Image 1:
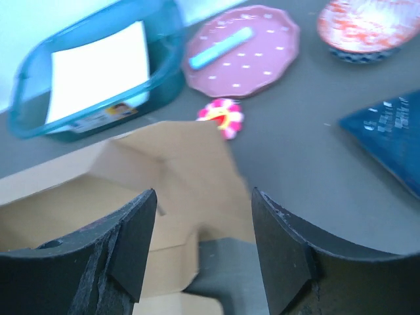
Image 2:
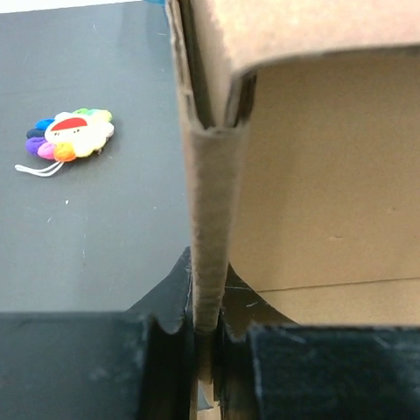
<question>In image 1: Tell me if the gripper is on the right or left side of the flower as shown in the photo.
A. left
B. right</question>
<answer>A.</answer>
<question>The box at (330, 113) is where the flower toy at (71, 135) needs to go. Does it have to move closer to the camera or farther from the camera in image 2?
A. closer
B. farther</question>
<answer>A.</answer>
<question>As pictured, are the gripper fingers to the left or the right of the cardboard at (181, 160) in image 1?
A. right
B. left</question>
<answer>A.</answer>
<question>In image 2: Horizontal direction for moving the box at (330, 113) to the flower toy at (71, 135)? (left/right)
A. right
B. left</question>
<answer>B.</answer>
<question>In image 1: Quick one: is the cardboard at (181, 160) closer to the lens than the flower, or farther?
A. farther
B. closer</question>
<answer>B.</answer>
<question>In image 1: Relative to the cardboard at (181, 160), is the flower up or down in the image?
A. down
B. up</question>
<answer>B.</answer>
